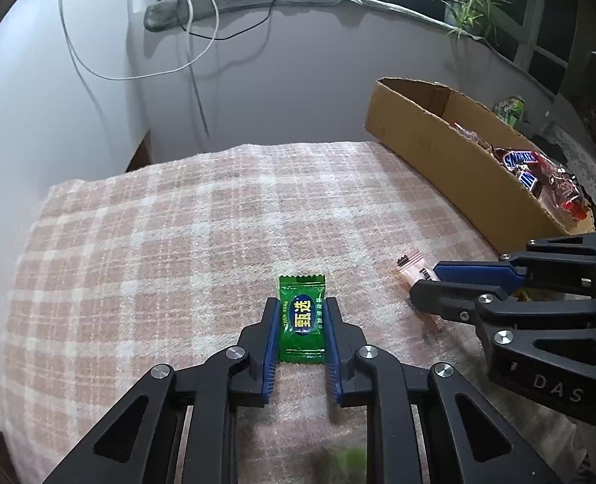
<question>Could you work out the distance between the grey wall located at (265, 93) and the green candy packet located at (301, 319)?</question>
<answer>54.8 centimetres.</answer>
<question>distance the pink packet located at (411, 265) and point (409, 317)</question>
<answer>2.9 centimetres.</answer>
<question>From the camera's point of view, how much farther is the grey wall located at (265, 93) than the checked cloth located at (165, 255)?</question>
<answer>36.4 centimetres.</answer>
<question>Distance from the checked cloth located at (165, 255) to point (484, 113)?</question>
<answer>37.5 centimetres.</answer>
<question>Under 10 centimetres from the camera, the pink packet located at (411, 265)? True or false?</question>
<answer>False.</answer>
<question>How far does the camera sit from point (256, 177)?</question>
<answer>18.0 centimetres.</answer>
